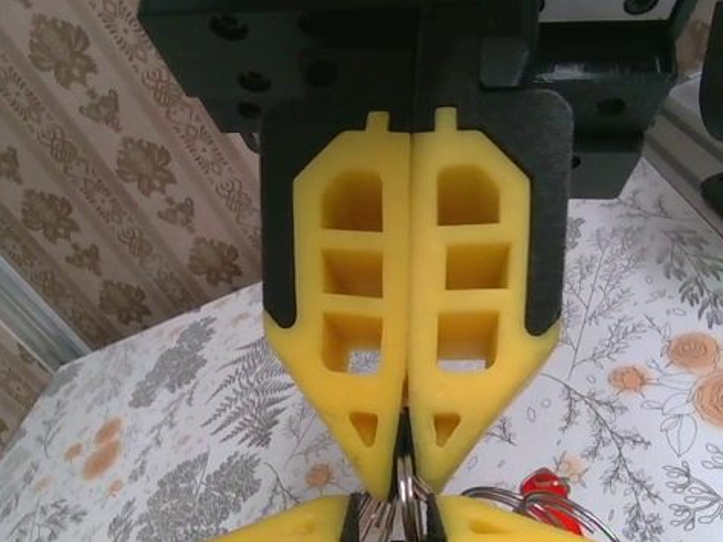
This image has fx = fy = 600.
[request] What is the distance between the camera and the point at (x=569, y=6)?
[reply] 4.3 inches
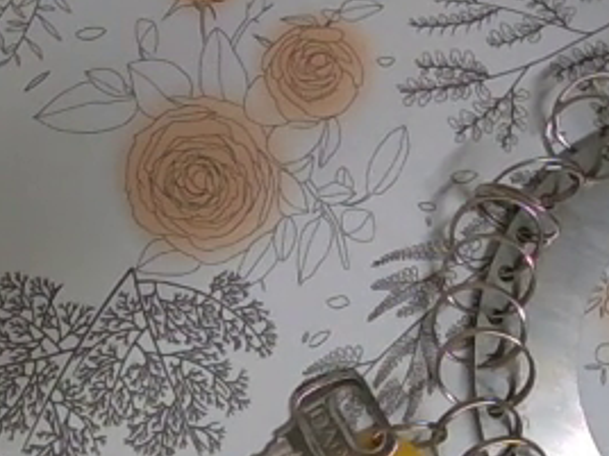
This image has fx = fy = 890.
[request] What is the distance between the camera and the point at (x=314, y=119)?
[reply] 9.2 inches
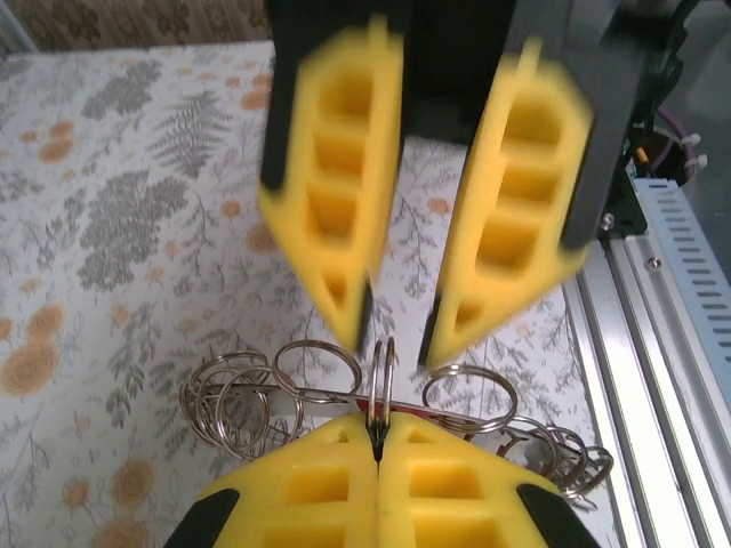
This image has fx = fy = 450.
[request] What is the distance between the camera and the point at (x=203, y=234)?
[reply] 16.6 inches
